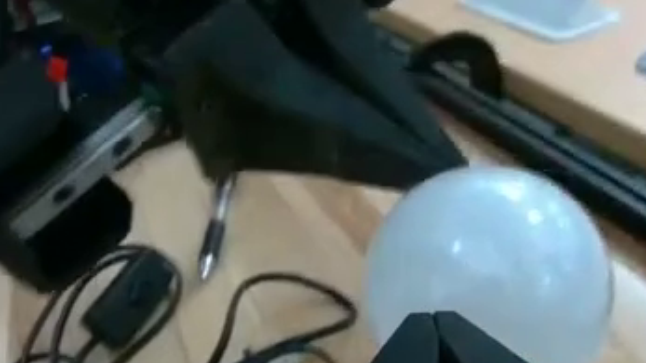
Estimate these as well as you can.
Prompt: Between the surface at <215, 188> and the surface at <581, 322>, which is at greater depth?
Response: surface at <215, 188>

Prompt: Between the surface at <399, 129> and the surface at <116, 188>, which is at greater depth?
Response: surface at <116, 188>

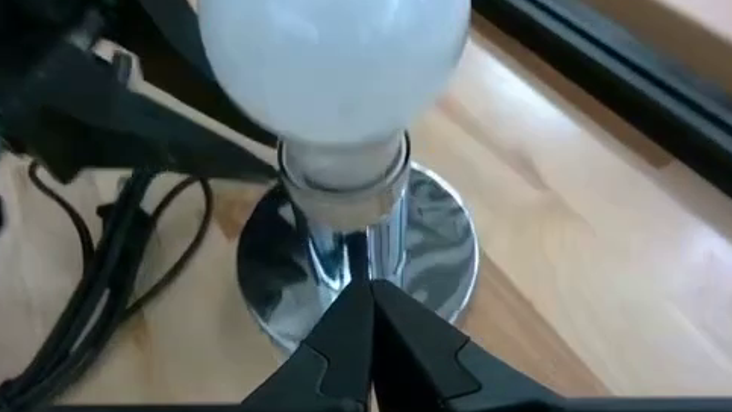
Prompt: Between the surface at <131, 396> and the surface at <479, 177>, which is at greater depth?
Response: surface at <479, 177>

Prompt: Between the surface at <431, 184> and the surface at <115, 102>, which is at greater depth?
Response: surface at <431, 184>

